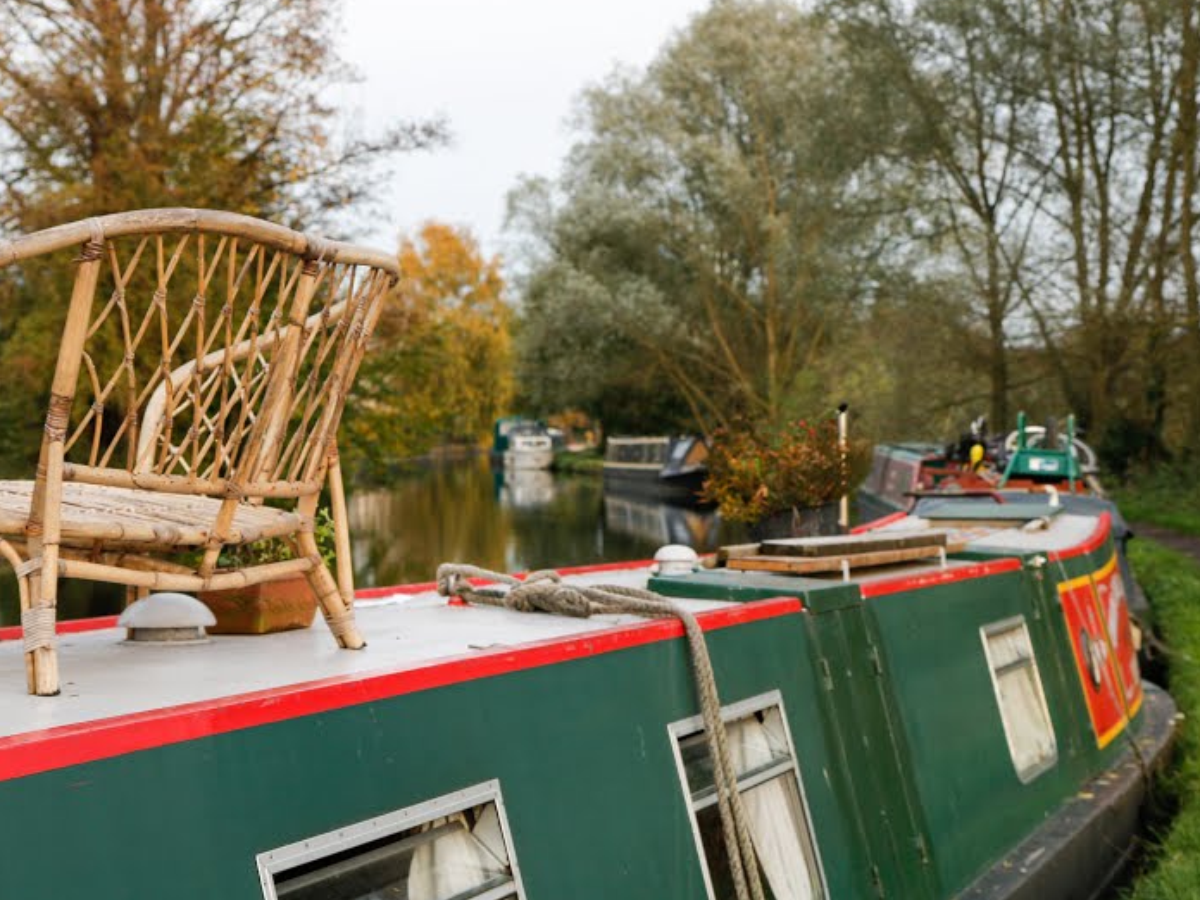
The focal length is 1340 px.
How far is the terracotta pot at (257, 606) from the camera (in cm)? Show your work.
Opposite edges: (213, 616), (316, 599)
Actual span ≈ 23.1 cm
Apparent span = sqrt((316 - 213)^2 + (616 - 599)^2) = 104 px
Distance from the camera = focal length * actual span / apparent span = 1340 * 23.1 / 104 = 297.6 cm
